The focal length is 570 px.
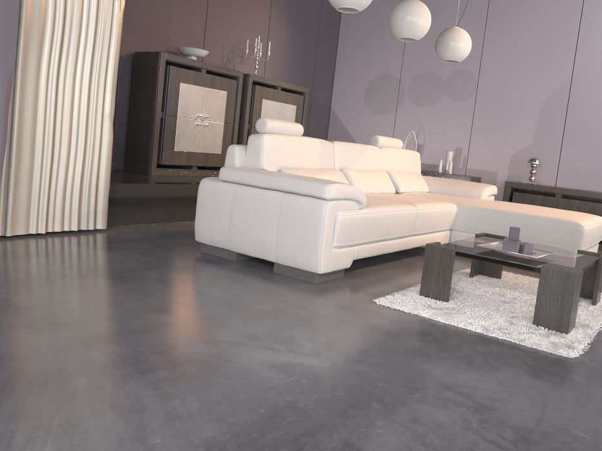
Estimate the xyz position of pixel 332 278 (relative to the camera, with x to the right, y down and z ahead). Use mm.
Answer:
(169, 288, 3087)

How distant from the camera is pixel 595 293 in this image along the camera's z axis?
3.13 m

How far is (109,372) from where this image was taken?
5.42ft

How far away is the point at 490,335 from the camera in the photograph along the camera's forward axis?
2412 millimetres

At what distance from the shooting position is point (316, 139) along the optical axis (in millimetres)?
3896

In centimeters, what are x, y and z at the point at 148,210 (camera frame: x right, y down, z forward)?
(-114, -11, 422)

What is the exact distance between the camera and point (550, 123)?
6.15 meters

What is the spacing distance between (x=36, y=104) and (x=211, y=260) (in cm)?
136

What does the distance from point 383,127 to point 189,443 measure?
6374 millimetres

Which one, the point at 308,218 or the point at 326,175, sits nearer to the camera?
the point at 308,218

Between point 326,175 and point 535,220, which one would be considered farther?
point 535,220

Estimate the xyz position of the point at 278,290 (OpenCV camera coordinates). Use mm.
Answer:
(-108, 313, 2757)

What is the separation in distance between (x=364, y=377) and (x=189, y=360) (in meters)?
0.55

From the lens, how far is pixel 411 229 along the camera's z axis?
3.71 meters

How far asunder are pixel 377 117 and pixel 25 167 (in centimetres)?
498

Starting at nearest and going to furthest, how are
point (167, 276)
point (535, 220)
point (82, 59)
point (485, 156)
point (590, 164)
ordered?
point (167, 276) → point (82, 59) → point (535, 220) → point (590, 164) → point (485, 156)

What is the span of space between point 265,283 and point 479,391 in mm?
1288

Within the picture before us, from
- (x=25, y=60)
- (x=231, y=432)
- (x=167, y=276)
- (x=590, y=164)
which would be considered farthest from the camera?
(x=590, y=164)

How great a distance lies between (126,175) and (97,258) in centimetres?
184

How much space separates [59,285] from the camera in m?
2.43

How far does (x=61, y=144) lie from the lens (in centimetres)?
340

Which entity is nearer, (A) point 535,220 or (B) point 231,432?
(B) point 231,432

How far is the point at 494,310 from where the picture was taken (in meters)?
2.78
